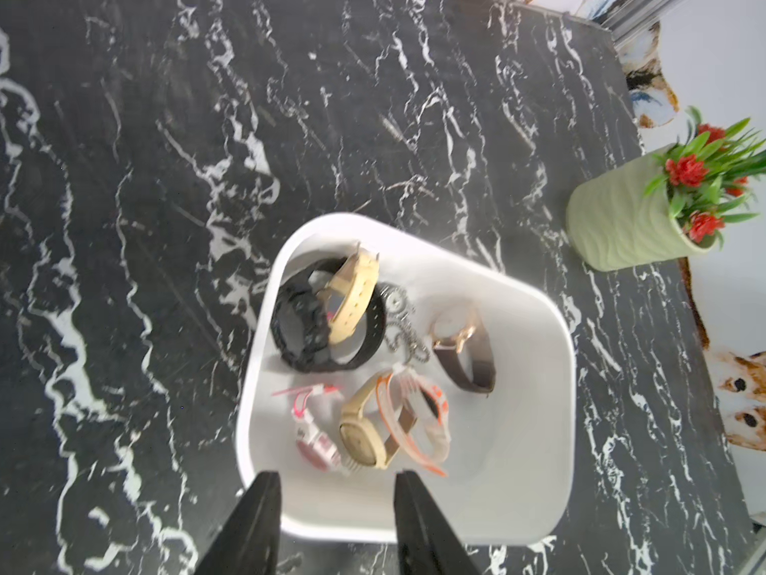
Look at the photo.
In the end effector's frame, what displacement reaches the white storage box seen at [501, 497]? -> Right by 122 mm, down by 157 mm and forward by 104 mm.
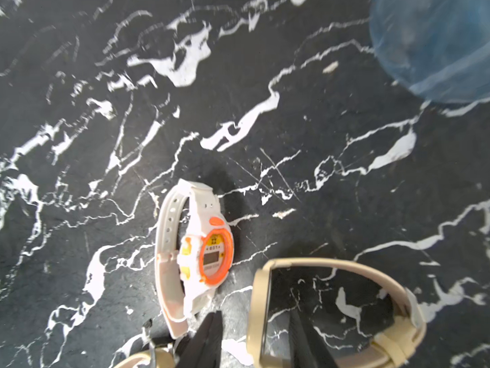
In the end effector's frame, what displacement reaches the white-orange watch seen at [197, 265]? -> Left by 27 mm, up by 18 mm and forward by 12 mm.
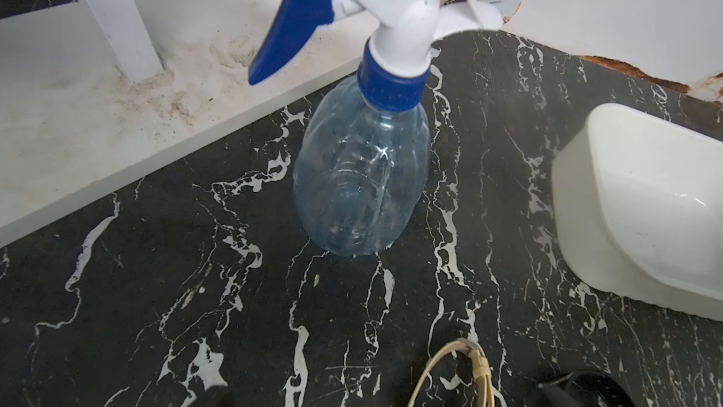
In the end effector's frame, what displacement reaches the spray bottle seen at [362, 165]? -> Left by 11 mm, up by 42 mm and forward by 89 mm.
